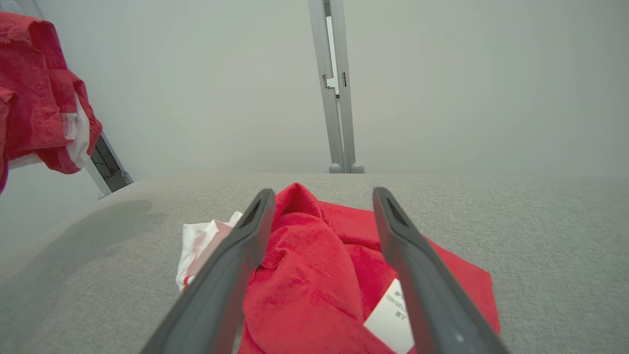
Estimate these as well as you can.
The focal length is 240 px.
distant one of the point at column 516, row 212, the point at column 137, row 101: point at column 137, row 101
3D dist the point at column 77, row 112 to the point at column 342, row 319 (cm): 40.6
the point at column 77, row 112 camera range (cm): 30.8
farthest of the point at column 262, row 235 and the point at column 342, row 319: point at column 342, row 319
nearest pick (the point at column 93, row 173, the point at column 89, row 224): point at column 89, row 224
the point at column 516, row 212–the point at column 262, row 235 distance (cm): 31.7
